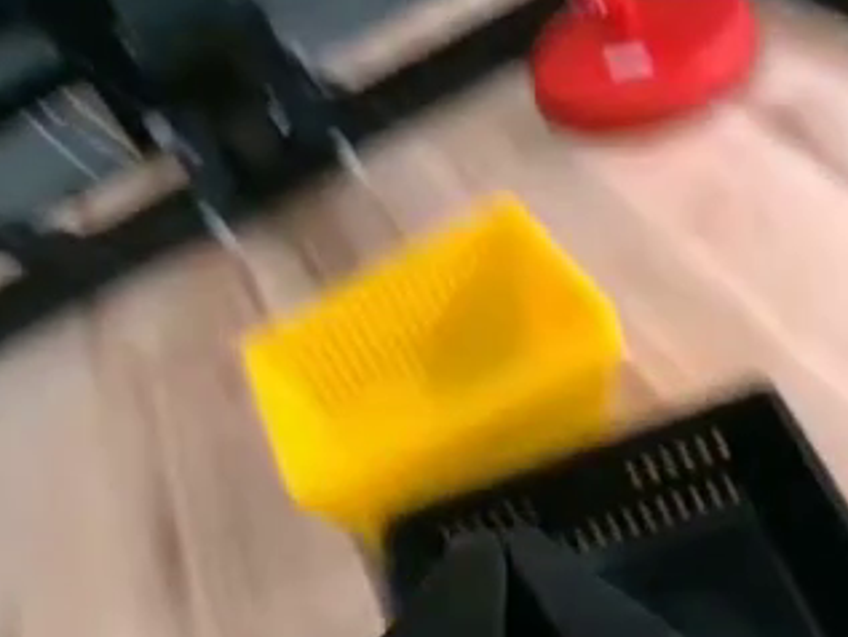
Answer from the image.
(1) in this photo, which way does the yellow basket at (448, 359) have to slide to end up at the black basket at (675, 536): right or left?
Solution: Right
(2) Which way in the image, up or down, should the robot move the yellow basket at (448, 359) to put it at the black basket at (675, 536)?
Solution: Down
(3) The yellow basket at (448, 359) narrower than 3 inches? Answer yes or no.
Solution: No
